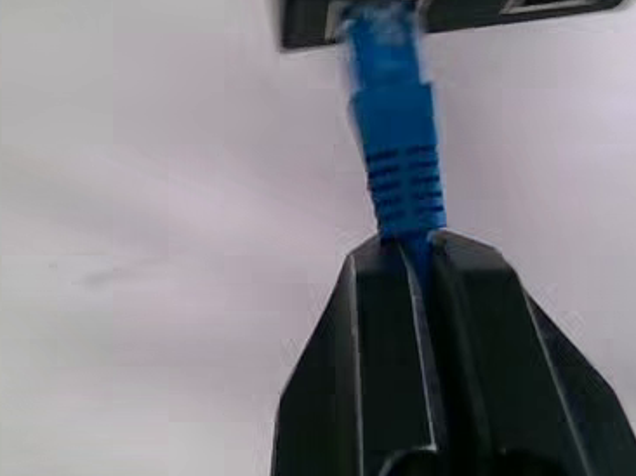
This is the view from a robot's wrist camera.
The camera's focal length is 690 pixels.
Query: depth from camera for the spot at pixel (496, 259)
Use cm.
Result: 7.9
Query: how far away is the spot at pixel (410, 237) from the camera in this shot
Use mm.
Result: 88
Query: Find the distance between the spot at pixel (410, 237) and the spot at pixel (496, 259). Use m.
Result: 0.012
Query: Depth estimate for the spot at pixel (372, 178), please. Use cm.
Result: 9.1
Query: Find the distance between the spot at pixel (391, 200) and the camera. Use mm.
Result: 89
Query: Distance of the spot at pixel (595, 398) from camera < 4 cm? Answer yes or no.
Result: no
